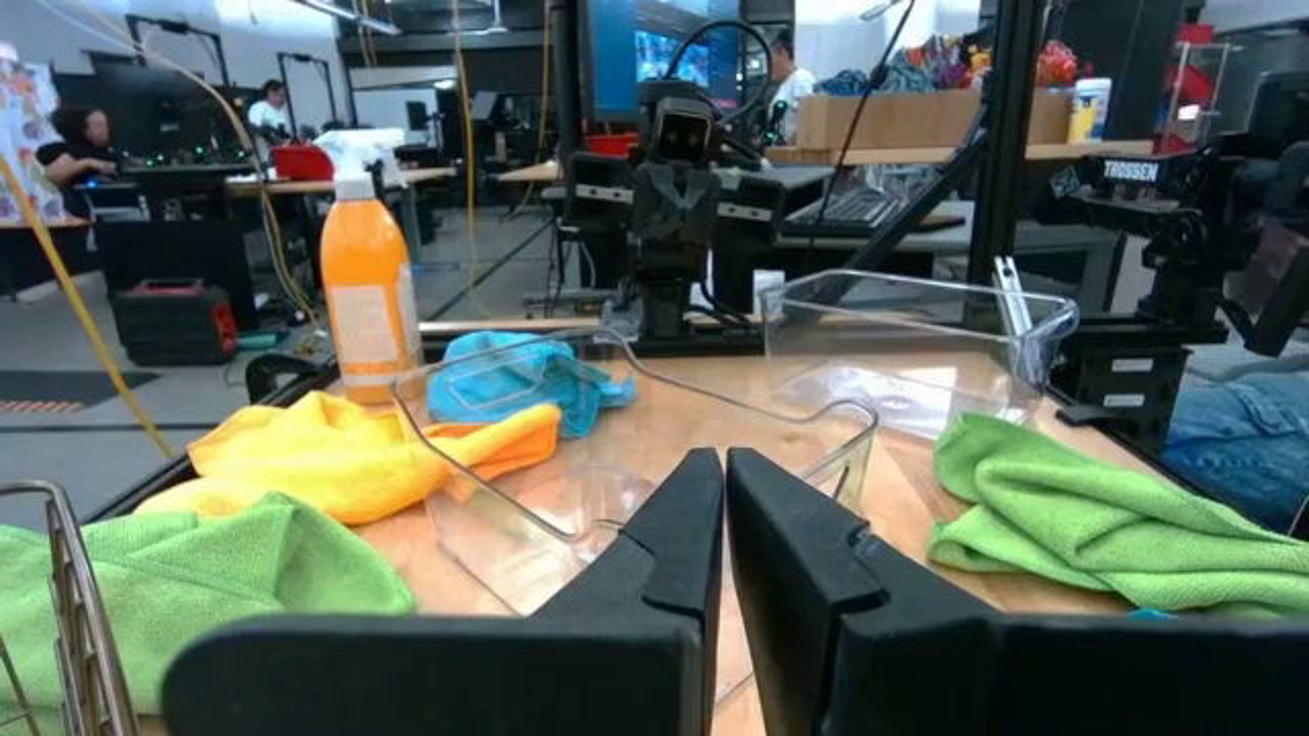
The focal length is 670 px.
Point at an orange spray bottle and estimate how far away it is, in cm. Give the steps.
Position in the image: (365, 256)
Edge pixels: (322, 271), (407, 263)
Apparent size = √((407 - 322)² + (271 - 263)²) = 85 px
Actual size ≈ 7.6 cm
Depth = focal length × actual size / apparent size = 670 × 7.6 / 85 = 59.9 cm
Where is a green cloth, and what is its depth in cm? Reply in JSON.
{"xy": [1085, 522], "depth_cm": 36.6}
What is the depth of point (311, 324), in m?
4.26
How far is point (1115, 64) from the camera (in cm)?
283.3
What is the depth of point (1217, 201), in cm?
70.4
